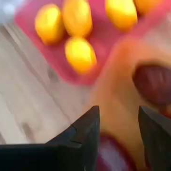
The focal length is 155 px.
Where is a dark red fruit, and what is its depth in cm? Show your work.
Pixel: (158, 84)
Edges: (144, 98), (170, 69)
Size in pixels = sqrt((170 - 144)^2 + (98 - 69)^2) = 39 px
Real size ≈ 5.3 cm
Distance = focal length * real size / size in pixels = 155 * 5.3 / 39 = 21.1 cm
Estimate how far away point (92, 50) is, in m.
0.27
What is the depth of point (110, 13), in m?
0.26
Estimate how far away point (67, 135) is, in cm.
6.5
